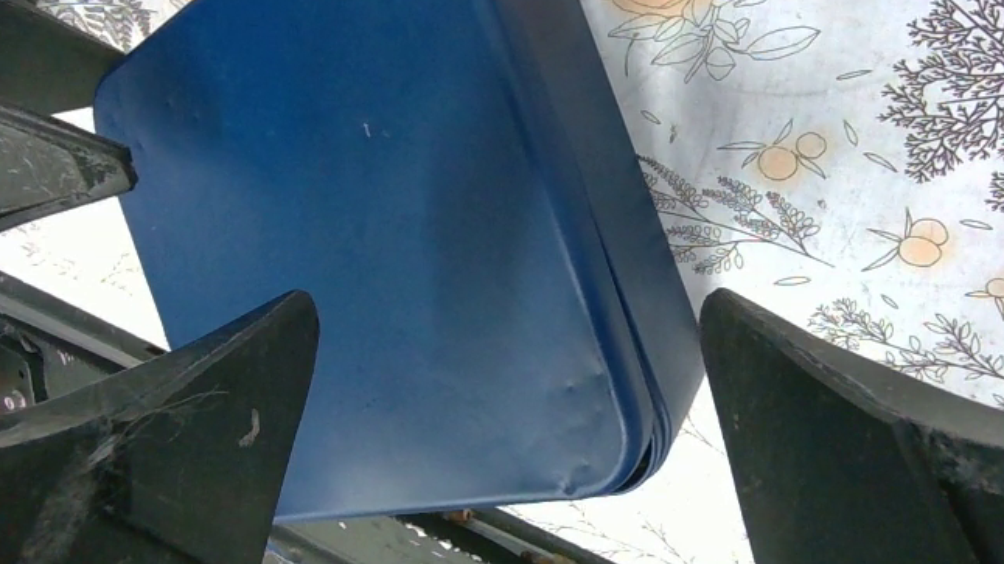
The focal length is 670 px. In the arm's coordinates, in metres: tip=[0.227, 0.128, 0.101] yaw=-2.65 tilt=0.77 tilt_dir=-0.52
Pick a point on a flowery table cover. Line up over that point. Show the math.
Flowery table cover: at (874, 6)
Spot straight below the gripper: (559, 267)
Gap right in the picture ~ 0.066 m
Gap up in the picture ~ 0.066 m
Picture right, in the arm's axes = (cos(yaw), sin(yaw)) = (cos(-2.65), sin(-2.65)) = (-0.882, -0.472)
Picture up, in the arm's axes = (-sin(yaw), cos(yaw)) = (0.472, -0.882)
Move = gap right * picture right + gap up * picture up = 0.066 * (-0.882, -0.472) + 0.066 * (0.472, -0.882) = (-0.027, -0.089) m
Goal = tip + move = (0.227, 0.128) + (-0.027, -0.089) = (0.200, 0.039) m
Distance to move = sqrt((-0.027)**2 + (-0.089)**2) = 0.093 m
Lined up already (within 0.02 m)? 0.093 >= 0.02, so no
